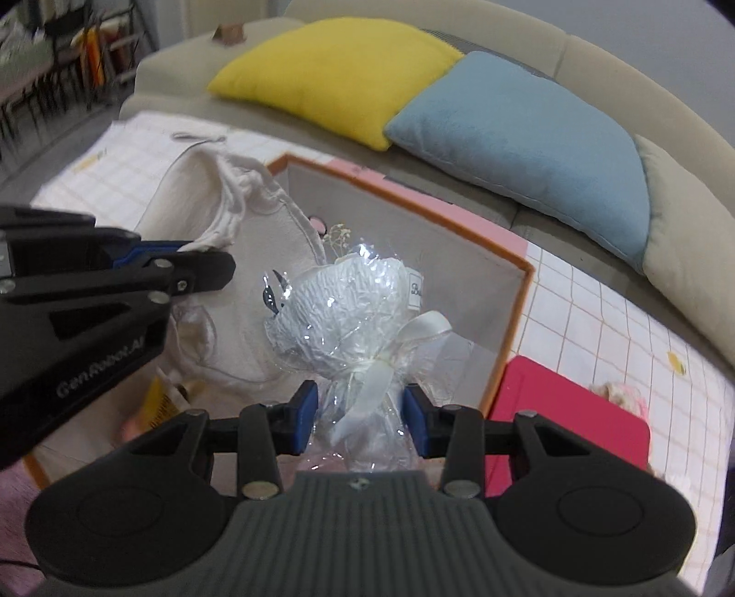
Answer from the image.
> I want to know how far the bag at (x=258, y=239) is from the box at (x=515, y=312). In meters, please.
Somewhere around 0.155 meters.
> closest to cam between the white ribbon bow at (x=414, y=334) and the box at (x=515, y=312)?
The white ribbon bow.
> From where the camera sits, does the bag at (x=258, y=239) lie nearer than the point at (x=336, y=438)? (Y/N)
N
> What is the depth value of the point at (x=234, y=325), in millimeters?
Looks like 154 millimeters.
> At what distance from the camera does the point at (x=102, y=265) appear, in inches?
4.2 inches.
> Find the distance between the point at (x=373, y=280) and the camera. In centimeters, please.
13.4 centimeters or so.
